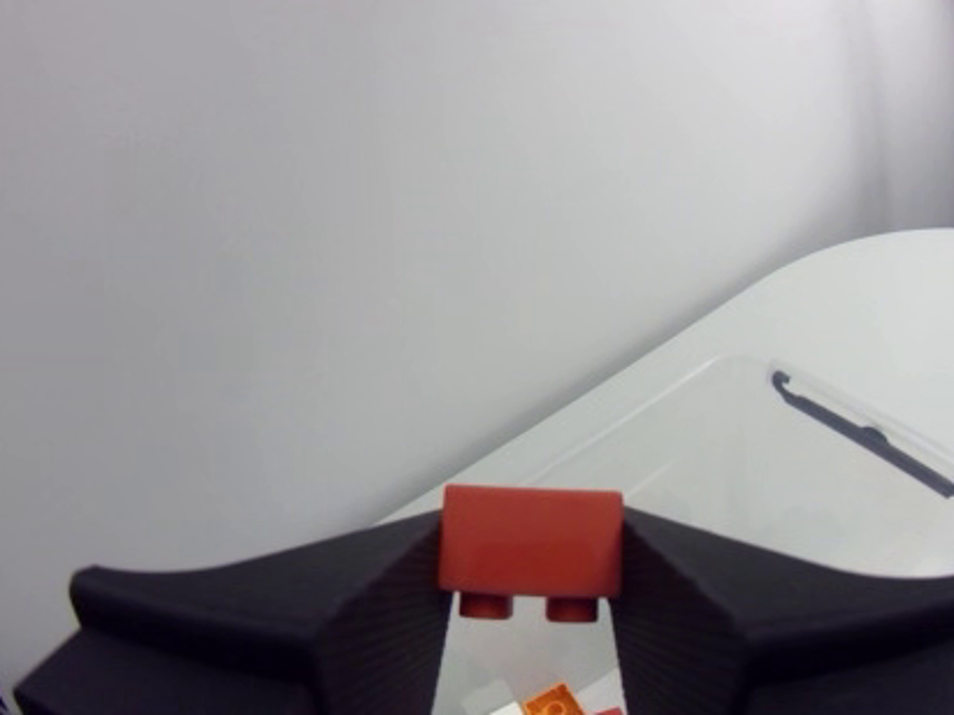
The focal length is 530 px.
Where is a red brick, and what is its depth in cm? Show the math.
Location: (532, 539)
Opposite edges: (528, 594), (533, 487)
Size in the image = √((533 - 528)² + (594 - 487)²) = 107 px
Actual size ≈ 1.9 cm
Depth = focal length × actual size / size in the image = 530 × 1.9 / 107 = 9.4 cm
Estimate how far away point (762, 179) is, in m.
0.617
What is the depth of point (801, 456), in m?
0.256
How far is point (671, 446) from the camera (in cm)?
26.9
